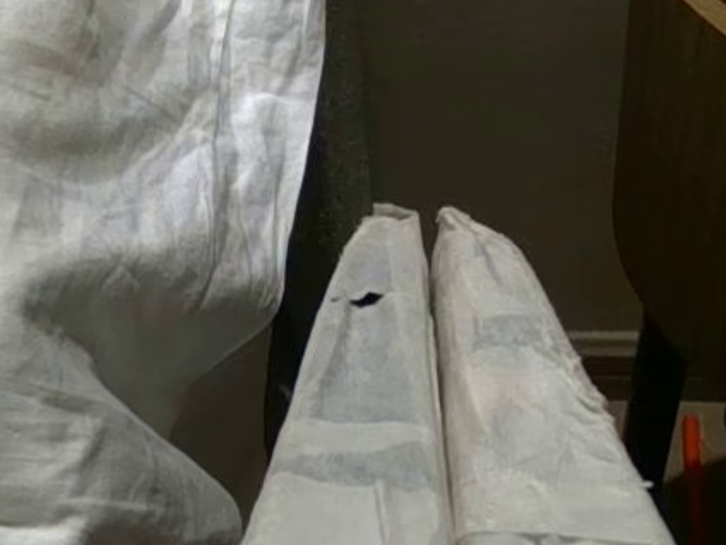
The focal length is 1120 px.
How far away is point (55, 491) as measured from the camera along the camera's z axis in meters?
0.277

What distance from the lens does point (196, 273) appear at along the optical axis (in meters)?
0.346

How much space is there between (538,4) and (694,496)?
1.376ft

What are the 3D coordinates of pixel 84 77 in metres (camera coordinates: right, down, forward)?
(-0.085, -0.059, 0.337)

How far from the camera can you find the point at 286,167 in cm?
41.2

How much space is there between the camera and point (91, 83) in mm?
341

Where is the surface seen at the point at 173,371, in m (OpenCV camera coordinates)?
(-0.062, 0.032, 0.359)

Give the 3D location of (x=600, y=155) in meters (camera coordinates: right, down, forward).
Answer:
(0.187, -0.092, 0.887)

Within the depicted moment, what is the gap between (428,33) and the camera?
81.6cm

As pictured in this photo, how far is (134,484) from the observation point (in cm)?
30.2

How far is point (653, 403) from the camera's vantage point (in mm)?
663

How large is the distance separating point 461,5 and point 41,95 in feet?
1.740

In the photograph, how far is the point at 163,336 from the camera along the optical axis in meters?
0.342

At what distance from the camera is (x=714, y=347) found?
46.3 centimetres

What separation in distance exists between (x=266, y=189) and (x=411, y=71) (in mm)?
460
